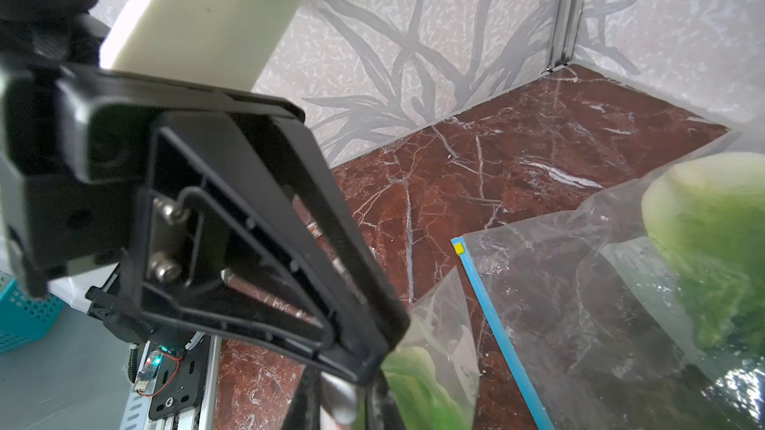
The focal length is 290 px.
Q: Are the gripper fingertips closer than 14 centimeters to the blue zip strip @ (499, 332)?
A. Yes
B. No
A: B
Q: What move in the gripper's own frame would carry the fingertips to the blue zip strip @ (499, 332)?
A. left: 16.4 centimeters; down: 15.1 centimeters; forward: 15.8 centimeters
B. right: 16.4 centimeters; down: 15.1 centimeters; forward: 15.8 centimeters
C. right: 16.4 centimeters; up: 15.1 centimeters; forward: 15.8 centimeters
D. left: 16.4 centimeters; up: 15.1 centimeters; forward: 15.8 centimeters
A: B
